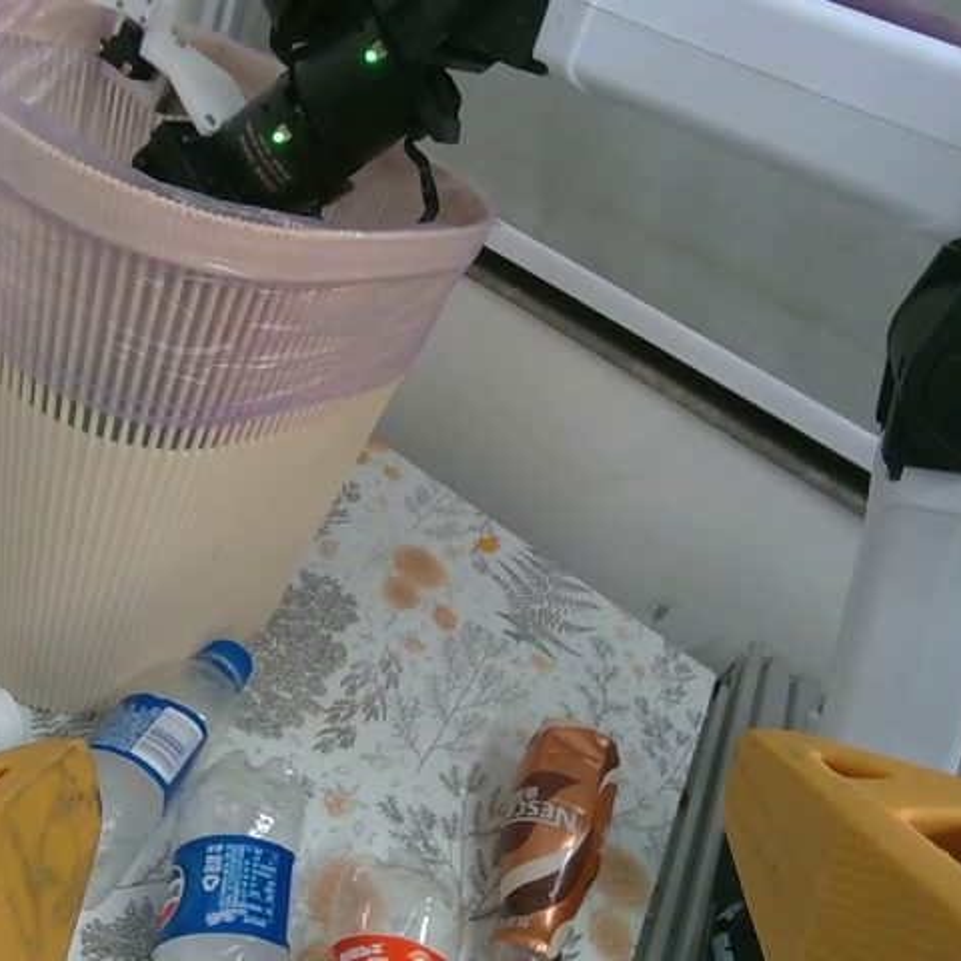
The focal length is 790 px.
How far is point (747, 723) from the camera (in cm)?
64.5
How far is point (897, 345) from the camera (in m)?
0.311
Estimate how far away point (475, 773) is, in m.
0.500
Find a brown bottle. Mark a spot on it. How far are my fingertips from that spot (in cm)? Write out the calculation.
Where the fingertips would meet: at (411, 774), depth ≈ 9.3 cm
Brown bottle: at (549, 829), depth ≈ 42.4 cm
Ahead = object depth - fingertip depth = 42.4 - 9.3 = 33.1 cm
Right of the fingertips ≈ 8.1 cm
Down from the fingertips ≈ 15.4 cm
Total distance = √(ahead² + right² + down²) = √(33.1² + 8.1² + 15.4²) = 37.4 cm
